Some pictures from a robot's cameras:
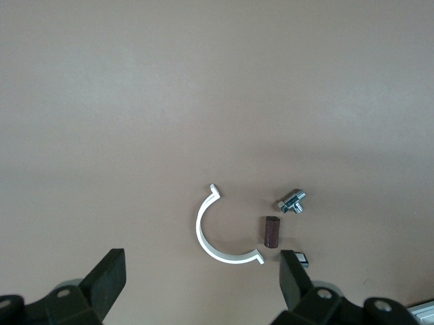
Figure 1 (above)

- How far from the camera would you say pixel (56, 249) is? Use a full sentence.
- Along the camera's viewing axis, pixel (56, 249) is 57 cm out.
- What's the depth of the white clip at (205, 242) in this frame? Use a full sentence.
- The white clip at (205, 242) sits 56 cm from the camera.
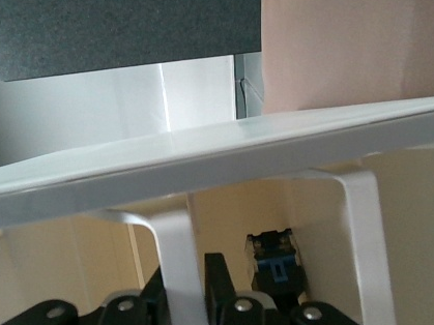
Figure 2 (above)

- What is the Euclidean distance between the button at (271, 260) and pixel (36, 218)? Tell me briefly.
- Straight-line distance, the button at (271, 260) to pixel (36, 218): 16 cm.
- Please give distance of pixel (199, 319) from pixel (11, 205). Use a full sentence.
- Going straight from pixel (199, 319) to pixel (11, 205) covers 7 cm.
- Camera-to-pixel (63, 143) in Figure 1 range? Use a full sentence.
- The depth of pixel (63, 143) in Figure 1 is 53 cm.
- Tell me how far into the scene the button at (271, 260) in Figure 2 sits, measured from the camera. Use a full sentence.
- The depth of the button at (271, 260) in Figure 2 is 25 cm.
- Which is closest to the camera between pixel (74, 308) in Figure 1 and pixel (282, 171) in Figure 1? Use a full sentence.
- Between pixel (74, 308) in Figure 1 and pixel (282, 171) in Figure 1, the one more in the foreground is pixel (74, 308) in Figure 1.
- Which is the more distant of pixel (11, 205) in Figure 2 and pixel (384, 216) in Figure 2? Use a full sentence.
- Of pixel (11, 205) in Figure 2 and pixel (384, 216) in Figure 2, the one farther from the camera is pixel (384, 216) in Figure 2.
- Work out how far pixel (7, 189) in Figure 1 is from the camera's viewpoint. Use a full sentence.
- The z-distance from the camera to pixel (7, 189) in Figure 1 is 55 cm.
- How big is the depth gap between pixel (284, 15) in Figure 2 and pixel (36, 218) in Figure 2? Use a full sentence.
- The depth of pixel (284, 15) in Figure 2 exceeds that of pixel (36, 218) in Figure 2 by 34 cm.
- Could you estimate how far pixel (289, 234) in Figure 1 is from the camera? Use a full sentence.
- Seen from the camera, pixel (289, 234) in Figure 1 lies at a depth of 57 cm.
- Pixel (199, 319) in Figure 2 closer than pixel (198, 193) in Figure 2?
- yes
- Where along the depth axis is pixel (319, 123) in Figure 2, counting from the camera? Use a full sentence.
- Seen from the camera, pixel (319, 123) in Figure 2 lies at a depth of 14 cm.
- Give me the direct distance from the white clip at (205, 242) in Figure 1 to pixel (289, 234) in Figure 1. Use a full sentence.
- distance from the white clip at (205, 242) in Figure 1 to pixel (289, 234) in Figure 1 is roughly 18 cm
